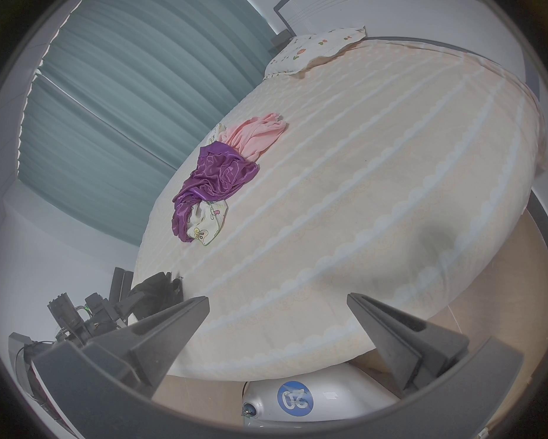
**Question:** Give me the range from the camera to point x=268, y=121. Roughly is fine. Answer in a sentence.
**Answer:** In this image, the depth of point x=268, y=121 is roughly 38 cm.

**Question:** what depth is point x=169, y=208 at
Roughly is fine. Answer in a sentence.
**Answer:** In camera coordinates, point x=169, y=208 has a depth of 77 cm.

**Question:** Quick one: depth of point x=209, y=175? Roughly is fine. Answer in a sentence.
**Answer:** The scene depth at point x=209, y=175 is 39 cm.

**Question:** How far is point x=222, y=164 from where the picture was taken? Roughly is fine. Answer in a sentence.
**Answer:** The camera's distance to point x=222, y=164 comes out to 38 cm.

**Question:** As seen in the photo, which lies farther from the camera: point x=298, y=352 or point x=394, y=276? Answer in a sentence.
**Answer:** Comparing point x=298, y=352 with point x=394, y=276, the object at greater depth is point x=298, y=352.

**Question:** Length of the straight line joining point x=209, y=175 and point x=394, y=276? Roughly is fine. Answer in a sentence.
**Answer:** A string stretched from point x=209, y=175 to point x=394, y=276 would measure 43 cm.

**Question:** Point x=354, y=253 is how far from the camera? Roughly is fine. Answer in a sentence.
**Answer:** Along the camera's viewing axis, point x=354, y=253 is 16 cm out.

